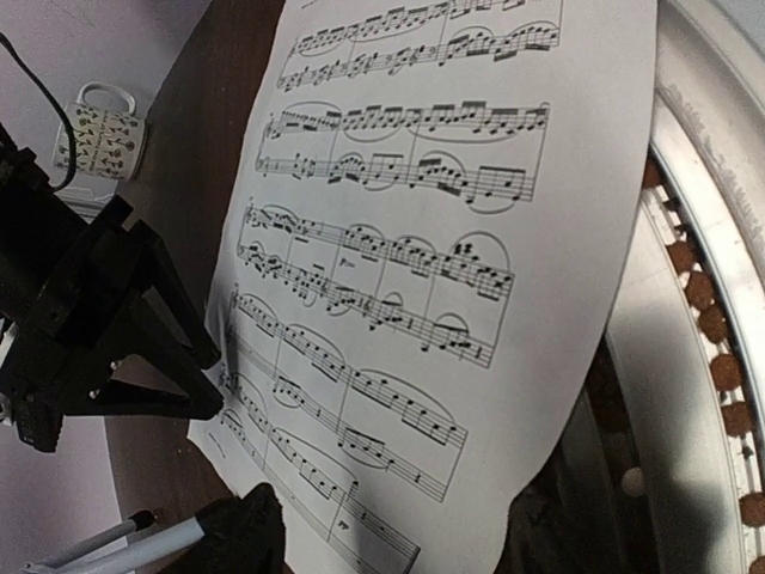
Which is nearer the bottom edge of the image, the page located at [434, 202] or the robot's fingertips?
the robot's fingertips

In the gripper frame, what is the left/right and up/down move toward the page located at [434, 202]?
right by 1.1 cm / up by 6.4 cm

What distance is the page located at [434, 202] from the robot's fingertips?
8.8 cm

